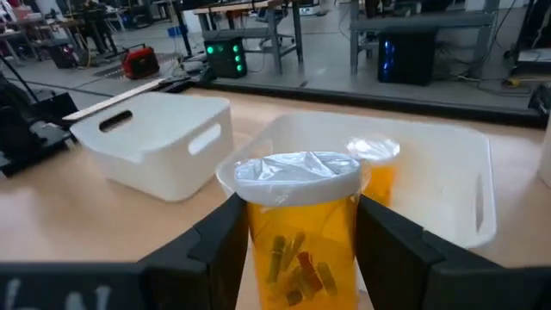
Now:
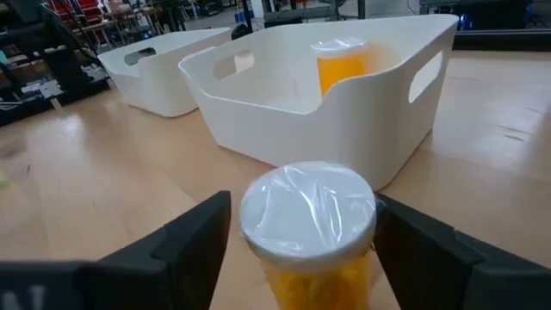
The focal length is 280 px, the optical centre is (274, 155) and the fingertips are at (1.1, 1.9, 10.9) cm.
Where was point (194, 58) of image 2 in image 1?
[229, 163]
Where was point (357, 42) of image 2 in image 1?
[393, 148]
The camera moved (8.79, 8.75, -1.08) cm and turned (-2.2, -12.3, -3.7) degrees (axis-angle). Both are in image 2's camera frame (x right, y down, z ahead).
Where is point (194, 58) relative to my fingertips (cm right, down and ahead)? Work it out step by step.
Match in image 1: (229, 163)
Lens distortion: small
Without the rotation = (229, 163) rotated by (2.2, 12.3, 3.7) degrees = (289, 151)
Shift in x = 289 - 194 = 95 px
Pixels from centre = 289 - 274 = 15 px
Depth = (focal length * move right - pixels from centre * move ahead) / shift = (280 * 8.79 - 15 * (-1.08)) / 95 = (2461.2 - (-16.2)) / 95 = 2477.4 / 95 = 26.1 cm
Right of the camera ≈ -7.6 cm
Down from the camera ≈ -9.1 cm
From the fingertips = (right, down, depth) - fingertips = (-7.6, -9.1, 26.1) - (1.1, 1.9, 10.9) = (-8.7, -11.0, 15.2) cm
Is that point where the fingertips would close? no
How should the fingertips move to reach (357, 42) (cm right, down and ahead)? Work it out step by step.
Match in image 1: (393, 148)
Lens distortion: small
Without the rotation = (393, 148) rotated by (2.2, 12.3, 3.7) degrees = (473, 146)
Shift in x = 473 - 357 = 116 px
Pixels from centre = 473 - 274 = 199 px
Depth = (focal length * move right - pixels from centre * move ahead) / shift = (280 * 8.79 - 199 * (-1.08)) / 116 = (2461.2 - (-214.92)) / 116 = 2676.12 / 116 = 23.1 cm
Right of the camera = (x - centre x) * depth / focal length = (357 - 274) * 23.1 / 280 = 6.8 cm
Down from the camera = (y - centre y) * depth / focal length = (42 - 155) * 23.1 / 280 = -9.3 cm
From the fingertips = (right, down, depth) - fingertips = (6.8, -9.3, 23.1) - (1.1, 1.9, 10.9) = (5.7, -11.2, 12.2) cm
Is that point where the fingertips would close? no
